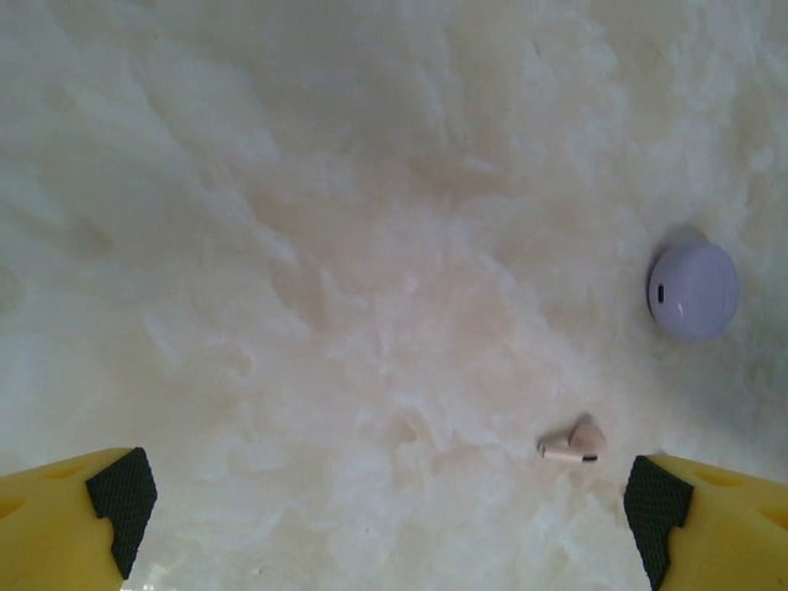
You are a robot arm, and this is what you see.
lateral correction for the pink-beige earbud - right
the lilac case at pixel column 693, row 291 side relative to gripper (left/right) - right
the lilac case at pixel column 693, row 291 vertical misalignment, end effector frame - 23 millimetres down
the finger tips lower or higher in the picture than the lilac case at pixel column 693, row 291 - lower
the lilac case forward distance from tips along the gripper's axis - 136 millimetres
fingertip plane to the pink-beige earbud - 96 millimetres
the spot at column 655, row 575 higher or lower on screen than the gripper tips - lower
